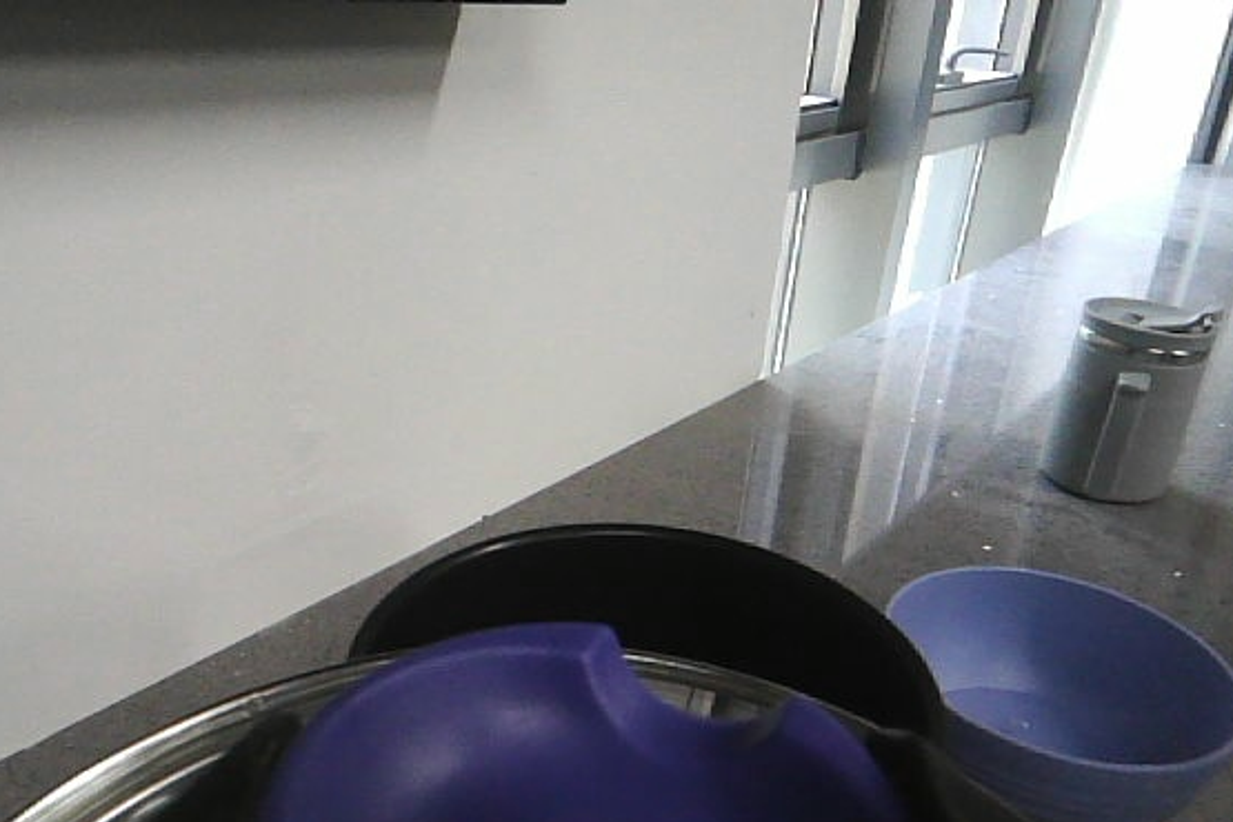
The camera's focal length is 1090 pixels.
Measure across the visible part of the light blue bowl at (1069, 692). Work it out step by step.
Real span ~ 14.4 cm
Edge pixels: (905, 586), (1202, 785)
Span in pixels = sqrt((1202 - 905)**2 + (785 - 586)**2) = 358 px
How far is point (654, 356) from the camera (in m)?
0.773
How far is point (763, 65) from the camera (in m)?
0.759
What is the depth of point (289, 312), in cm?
49.5
